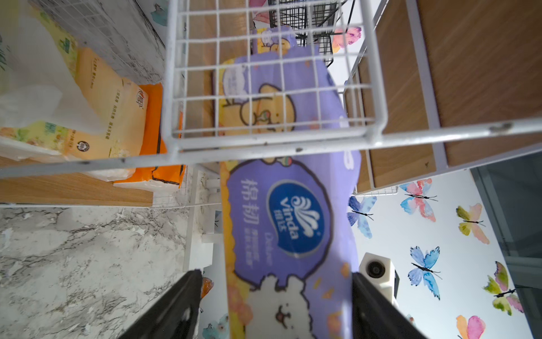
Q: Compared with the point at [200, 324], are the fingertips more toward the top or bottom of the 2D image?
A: Top.
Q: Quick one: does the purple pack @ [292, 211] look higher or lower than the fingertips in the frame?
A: Higher.
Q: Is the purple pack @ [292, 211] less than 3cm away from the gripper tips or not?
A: Nope.
